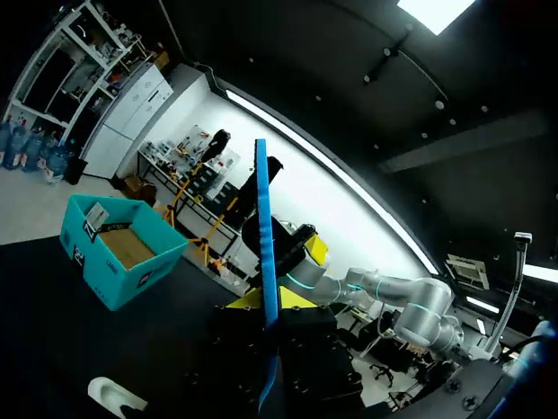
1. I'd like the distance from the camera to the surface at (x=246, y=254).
315 cm
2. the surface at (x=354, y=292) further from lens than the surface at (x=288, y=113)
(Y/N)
N
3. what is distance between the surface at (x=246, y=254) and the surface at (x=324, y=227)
146 cm
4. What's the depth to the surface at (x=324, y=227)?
333 cm
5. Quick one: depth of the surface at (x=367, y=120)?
254 cm
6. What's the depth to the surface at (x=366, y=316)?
298 cm
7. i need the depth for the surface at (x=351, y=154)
305 cm
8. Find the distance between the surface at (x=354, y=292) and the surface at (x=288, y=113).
312 cm
